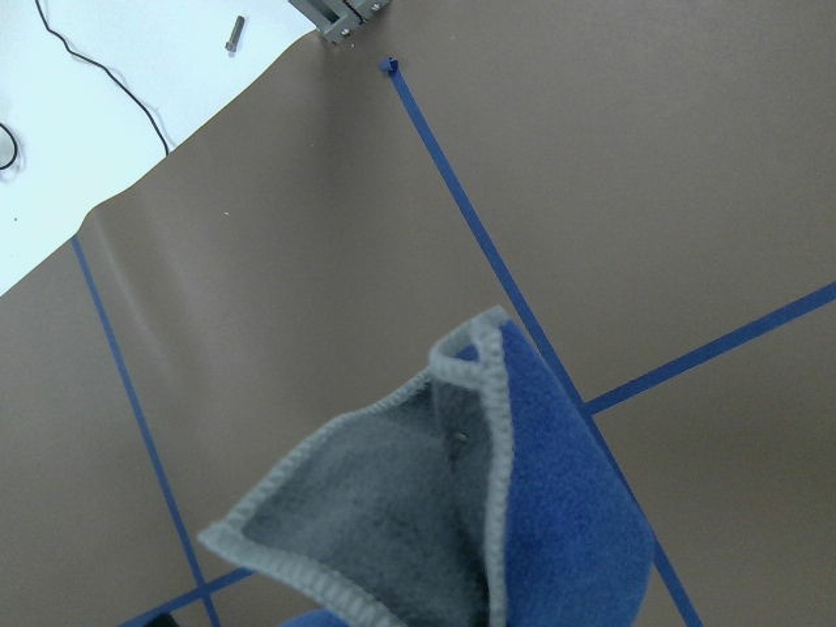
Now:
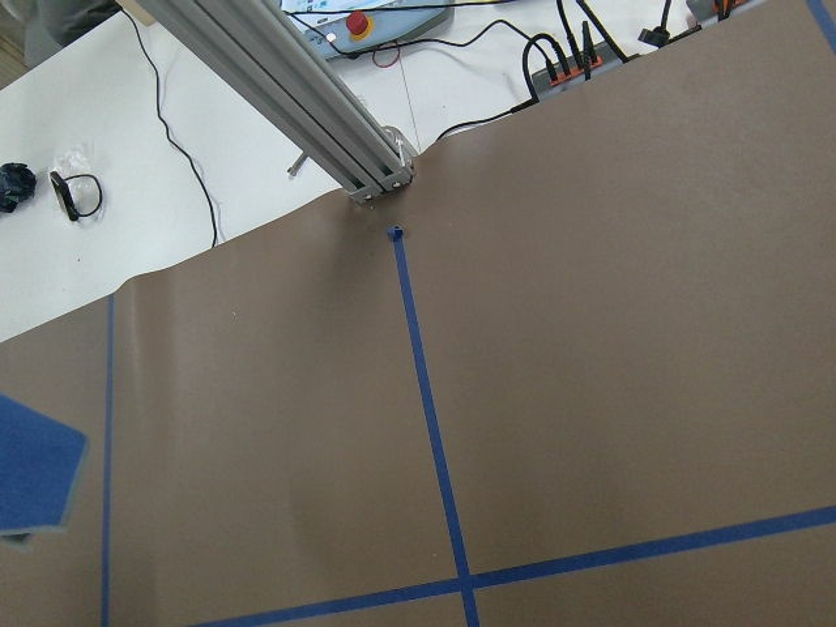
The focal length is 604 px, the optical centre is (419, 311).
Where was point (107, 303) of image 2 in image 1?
[73, 247]
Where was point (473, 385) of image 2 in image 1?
[532, 207]
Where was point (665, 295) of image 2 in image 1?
[731, 42]
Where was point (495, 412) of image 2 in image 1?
[565, 228]
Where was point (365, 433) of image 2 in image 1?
[422, 294]
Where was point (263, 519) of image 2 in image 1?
[335, 415]
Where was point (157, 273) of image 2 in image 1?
[119, 197]
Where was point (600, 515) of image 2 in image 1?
[713, 299]
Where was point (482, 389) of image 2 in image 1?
[544, 209]
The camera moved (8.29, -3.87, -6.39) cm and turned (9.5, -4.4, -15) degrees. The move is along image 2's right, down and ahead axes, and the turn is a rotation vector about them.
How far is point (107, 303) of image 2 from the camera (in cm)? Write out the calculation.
In image 1: (73, 247)
Lens distortion: small
With the camera's turn undone = (73, 247) rotated by (-9.5, 4.4, 15) degrees = (150, 270)
Shift in x = 150 - 107 = 43 px
Pixels from centre = 150 - 419 = -269 px
Depth = (focal length * move right - pixels from centre * move ahead) / shift = (604 * 8.29 - (-269) * (-6.39)) / 43 = (5007.16 - 1718.91) / 43 = 3288.25 / 43 = 76.5 cm
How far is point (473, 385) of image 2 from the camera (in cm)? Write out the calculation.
In image 1: (532, 207)
Lens distortion: small
With the camera's turn undone = (532, 207) rotated by (-9.5, 4.4, 15) degrees = (589, 345)
Shift in x = 589 - 473 = 116 px
Pixels from centre = 589 - 419 = 170 px
Depth = (focal length * move right - pixels from centre * move ahead) / shift = (604 * 8.29 - 170 * (-6.39)) / 116 = (5007.16 - (-1086.3)) / 116 = 6093.46 / 116 = 52.5 cm
